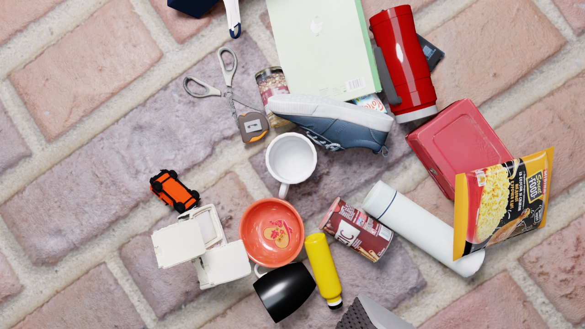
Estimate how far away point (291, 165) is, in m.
0.738
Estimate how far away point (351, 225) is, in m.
0.745
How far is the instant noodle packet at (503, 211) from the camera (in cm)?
72.9
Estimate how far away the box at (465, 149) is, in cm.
76.9
